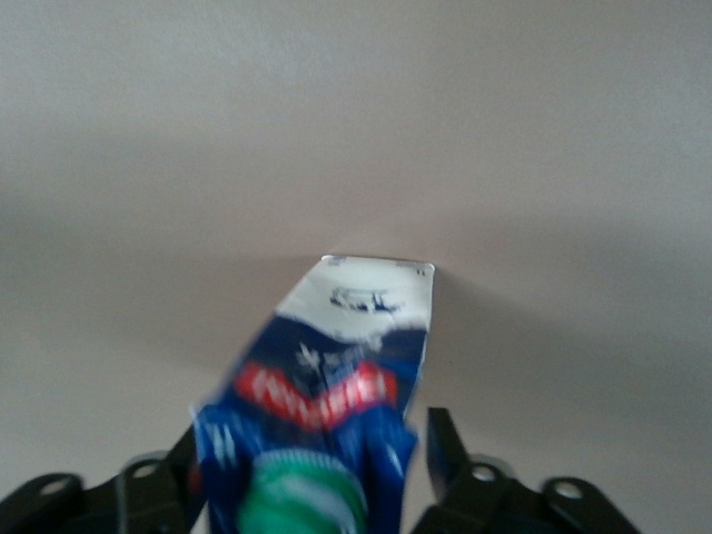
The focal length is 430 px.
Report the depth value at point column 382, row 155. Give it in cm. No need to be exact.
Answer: 27cm
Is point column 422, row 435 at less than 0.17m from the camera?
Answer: No
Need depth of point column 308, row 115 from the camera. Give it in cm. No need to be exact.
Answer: 27cm
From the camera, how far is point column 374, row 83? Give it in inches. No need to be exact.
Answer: 10in
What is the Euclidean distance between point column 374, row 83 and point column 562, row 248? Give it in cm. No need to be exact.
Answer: 15cm
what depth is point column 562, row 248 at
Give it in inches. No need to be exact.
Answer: 10in
